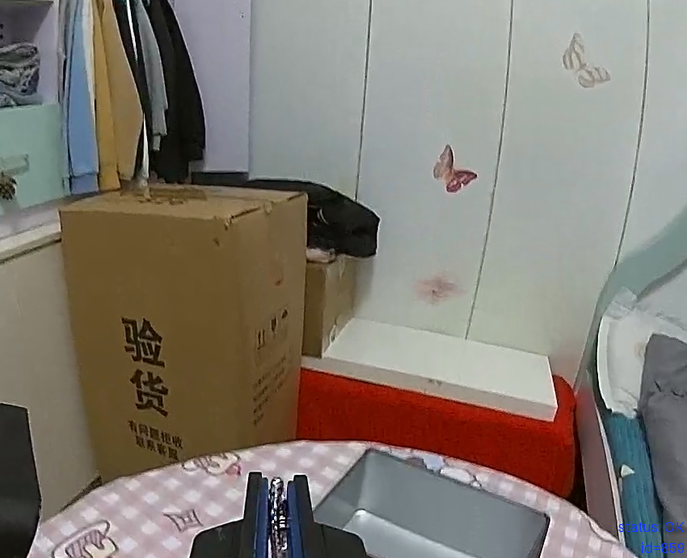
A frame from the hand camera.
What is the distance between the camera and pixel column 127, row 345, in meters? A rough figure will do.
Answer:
1.0 m.
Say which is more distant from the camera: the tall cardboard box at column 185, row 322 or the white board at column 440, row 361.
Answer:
The white board.
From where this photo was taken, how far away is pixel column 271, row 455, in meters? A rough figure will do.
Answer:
0.4 m.
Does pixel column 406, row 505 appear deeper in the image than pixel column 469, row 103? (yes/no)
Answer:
No.
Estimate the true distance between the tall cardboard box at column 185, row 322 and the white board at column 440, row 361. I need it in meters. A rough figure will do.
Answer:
0.7 m.
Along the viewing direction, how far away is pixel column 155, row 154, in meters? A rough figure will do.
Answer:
1.3 m.
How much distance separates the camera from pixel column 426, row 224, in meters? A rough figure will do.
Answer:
1.4 m.
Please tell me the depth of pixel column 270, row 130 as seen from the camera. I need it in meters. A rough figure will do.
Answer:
1.5 m.
